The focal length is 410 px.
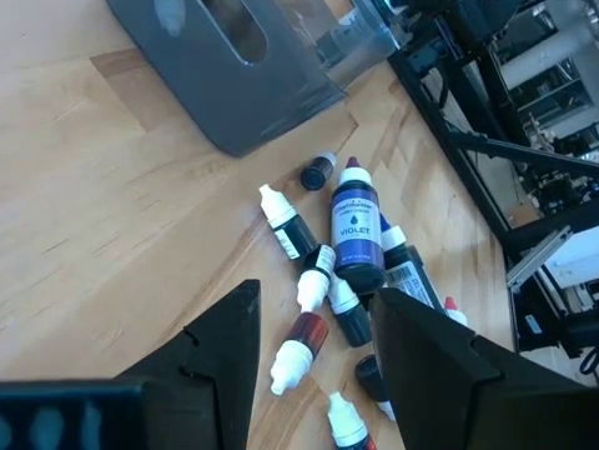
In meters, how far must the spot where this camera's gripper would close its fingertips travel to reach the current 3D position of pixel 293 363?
0.091

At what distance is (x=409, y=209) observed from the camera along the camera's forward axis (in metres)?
0.432

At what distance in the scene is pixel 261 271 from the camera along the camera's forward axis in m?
0.218

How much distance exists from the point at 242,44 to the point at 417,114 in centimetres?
48.8

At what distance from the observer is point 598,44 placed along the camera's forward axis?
3.505 meters

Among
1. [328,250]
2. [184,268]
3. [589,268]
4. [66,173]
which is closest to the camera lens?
[66,173]

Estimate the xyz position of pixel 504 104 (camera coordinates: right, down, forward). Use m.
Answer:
(0.441, -0.259, 0.885)

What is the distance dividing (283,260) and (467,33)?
1.729ft

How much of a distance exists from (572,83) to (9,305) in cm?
454.7

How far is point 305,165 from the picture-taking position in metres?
0.300

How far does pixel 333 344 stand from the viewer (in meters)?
0.241

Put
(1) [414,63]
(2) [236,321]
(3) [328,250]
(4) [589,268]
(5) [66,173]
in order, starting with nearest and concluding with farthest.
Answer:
(2) [236,321] < (5) [66,173] < (3) [328,250] < (1) [414,63] < (4) [589,268]

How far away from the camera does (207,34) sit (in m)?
0.191

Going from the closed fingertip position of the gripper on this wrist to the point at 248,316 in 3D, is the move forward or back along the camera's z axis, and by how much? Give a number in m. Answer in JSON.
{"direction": "back", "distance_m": 0.028}

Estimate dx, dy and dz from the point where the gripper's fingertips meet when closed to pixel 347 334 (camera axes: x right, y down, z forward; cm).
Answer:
(2.4, 4.7, 13.8)

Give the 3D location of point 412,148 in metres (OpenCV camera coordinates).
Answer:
(0.145, -0.099, 0.528)

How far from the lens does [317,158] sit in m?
0.296

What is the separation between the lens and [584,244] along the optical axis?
335.8 cm

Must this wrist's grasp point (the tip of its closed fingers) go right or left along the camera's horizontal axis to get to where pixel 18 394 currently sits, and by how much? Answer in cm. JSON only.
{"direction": "left", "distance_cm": 3.0}

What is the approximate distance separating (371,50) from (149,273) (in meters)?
0.258

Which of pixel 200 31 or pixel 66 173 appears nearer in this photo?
pixel 66 173

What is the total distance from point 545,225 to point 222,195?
2.067 feet

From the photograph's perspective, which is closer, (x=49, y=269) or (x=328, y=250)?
(x=49, y=269)

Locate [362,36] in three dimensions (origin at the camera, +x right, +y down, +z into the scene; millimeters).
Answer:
(50, -151, 327)

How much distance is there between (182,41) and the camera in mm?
198
